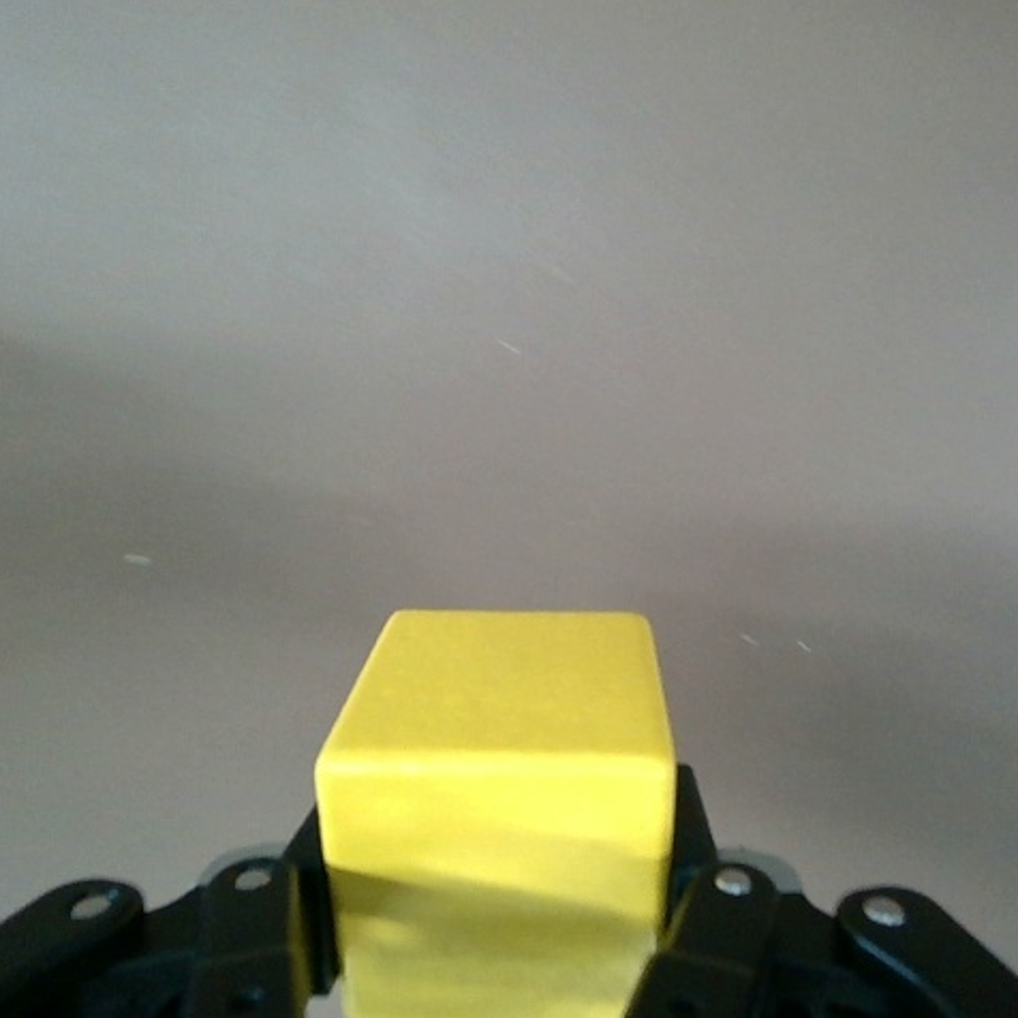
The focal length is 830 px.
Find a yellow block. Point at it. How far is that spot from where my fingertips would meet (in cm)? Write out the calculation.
Where the fingertips would meet: pixel (521, 809), depth: about 16.4 cm
Yellow block: pixel (497, 766), depth: about 11.3 cm
Ahead = object depth - fingertip depth = 11.3 - 16.4 = -5.1 cm
Right of the fingertips: about 0.0 cm
Down from the fingertips: about -2.4 cm
Total distance = sqrt(ahead^2 + right^2 + down^2) = sqrt((-5.1)^2 + 0.0^2 + (-2.4)^2) = 5.6 cm
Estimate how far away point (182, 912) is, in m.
0.110
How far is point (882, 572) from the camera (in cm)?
31.7
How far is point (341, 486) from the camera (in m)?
0.341
